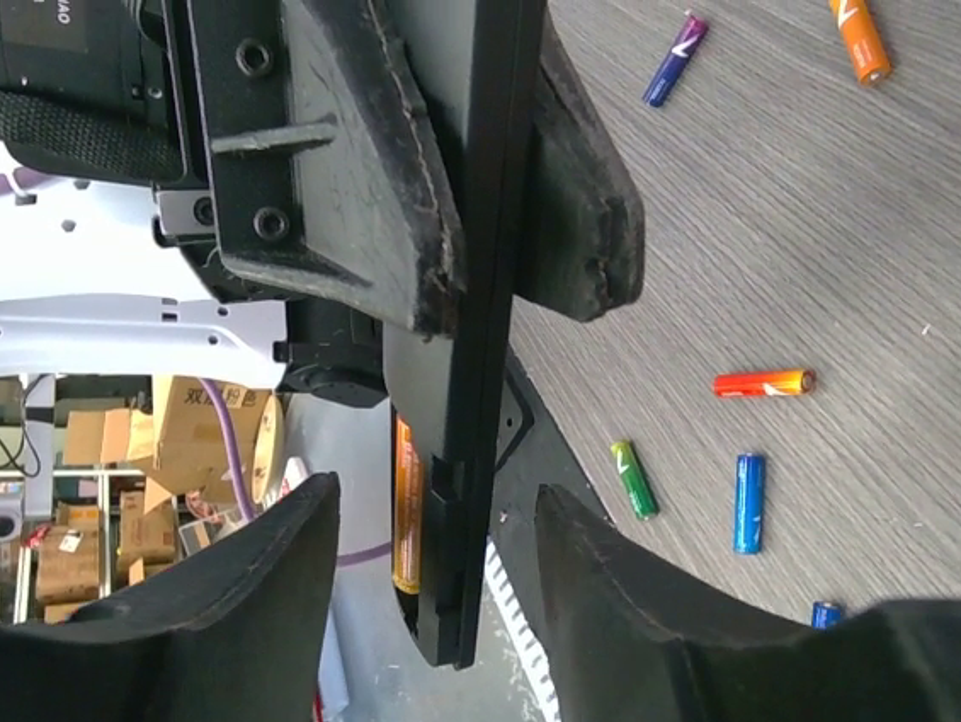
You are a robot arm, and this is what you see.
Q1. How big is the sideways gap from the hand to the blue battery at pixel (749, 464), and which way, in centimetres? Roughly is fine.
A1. It's 13 cm to the right.

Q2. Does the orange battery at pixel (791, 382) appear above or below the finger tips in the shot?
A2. In the shot, the orange battery at pixel (791, 382) is above the finger tips.

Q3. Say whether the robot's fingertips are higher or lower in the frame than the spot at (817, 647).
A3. In the frame, the robot's fingertips appear higher than the spot at (817, 647).

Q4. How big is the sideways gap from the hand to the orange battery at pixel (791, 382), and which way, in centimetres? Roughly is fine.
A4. It's 14 cm to the right.

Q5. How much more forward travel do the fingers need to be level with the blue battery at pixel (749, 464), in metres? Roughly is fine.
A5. 0.08 m more.

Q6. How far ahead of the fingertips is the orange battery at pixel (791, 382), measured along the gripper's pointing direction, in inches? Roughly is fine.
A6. About 4 in along the axis.

